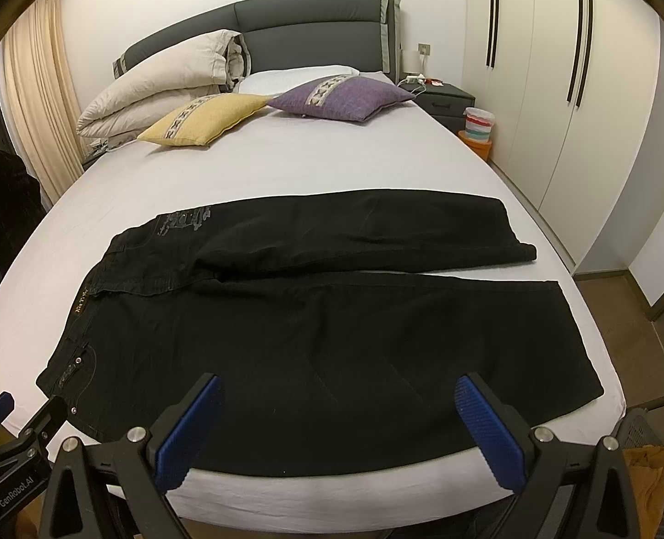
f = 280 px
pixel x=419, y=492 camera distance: 21.7 centimeters
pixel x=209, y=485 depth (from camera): 22.9 centimeters
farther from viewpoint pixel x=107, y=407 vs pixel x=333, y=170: pixel x=333, y=170
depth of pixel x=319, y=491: 22.8 centimeters
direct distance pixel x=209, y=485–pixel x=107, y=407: 19.0 centimeters
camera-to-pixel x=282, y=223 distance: 48.4 centimeters
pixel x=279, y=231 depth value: 47.3 centimeters
